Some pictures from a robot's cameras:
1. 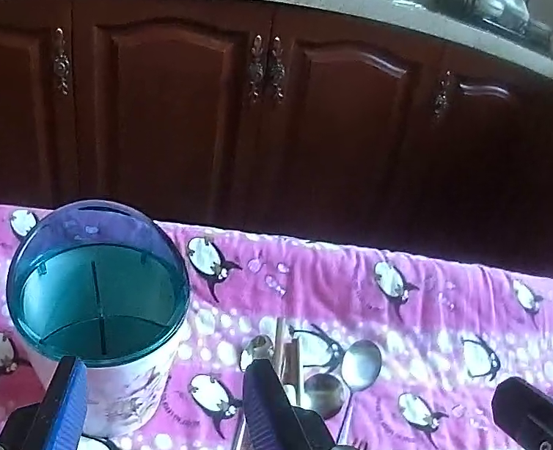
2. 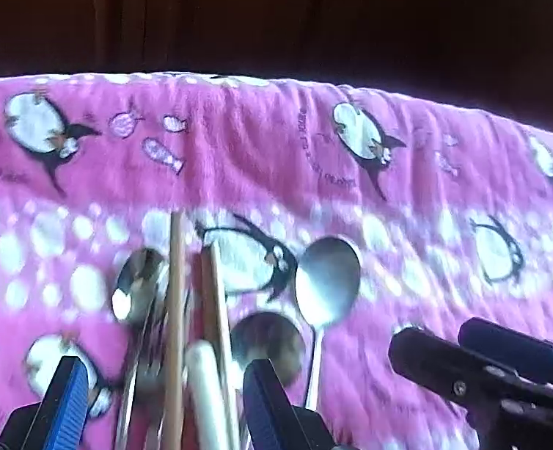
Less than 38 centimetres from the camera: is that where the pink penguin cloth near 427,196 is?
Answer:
Yes.
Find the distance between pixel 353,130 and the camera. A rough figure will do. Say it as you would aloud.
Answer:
Twenty-eight centimetres.
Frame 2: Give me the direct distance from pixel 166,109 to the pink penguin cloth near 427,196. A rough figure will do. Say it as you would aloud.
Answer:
Eighteen centimetres.
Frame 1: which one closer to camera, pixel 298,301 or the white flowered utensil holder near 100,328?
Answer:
The white flowered utensil holder near 100,328.
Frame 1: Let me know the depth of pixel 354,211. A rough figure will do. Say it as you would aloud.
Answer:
One hundred fifteen centimetres.
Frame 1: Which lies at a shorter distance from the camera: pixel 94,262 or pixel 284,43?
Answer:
Pixel 94,262.
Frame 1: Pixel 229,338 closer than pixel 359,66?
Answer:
Yes.
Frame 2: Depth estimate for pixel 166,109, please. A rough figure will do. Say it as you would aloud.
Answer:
Twenty-four centimetres.
